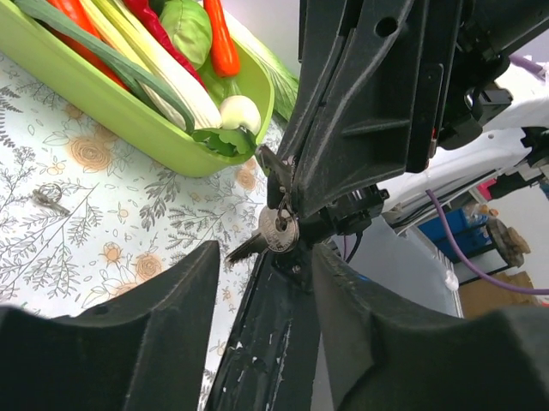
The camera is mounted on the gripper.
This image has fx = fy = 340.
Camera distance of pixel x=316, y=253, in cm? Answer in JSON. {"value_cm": 13}
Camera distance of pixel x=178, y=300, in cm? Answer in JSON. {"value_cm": 9}
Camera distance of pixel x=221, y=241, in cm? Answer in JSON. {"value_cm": 43}
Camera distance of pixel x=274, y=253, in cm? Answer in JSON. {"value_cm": 48}
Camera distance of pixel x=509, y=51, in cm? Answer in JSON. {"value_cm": 22}
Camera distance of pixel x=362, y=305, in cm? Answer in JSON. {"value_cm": 8}
